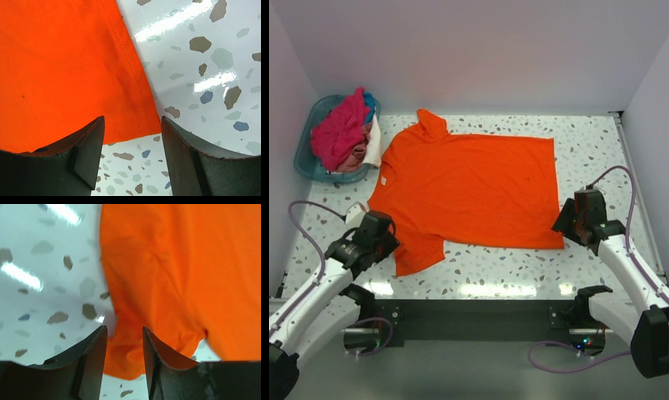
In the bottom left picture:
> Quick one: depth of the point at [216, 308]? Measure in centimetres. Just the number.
24.3
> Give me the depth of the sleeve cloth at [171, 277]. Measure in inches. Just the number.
7.7
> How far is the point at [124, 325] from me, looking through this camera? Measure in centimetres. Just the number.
19.2
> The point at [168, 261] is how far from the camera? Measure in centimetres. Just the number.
18.8
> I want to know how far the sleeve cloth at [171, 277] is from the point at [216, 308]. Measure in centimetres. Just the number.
10.1
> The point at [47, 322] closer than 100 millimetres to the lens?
No.
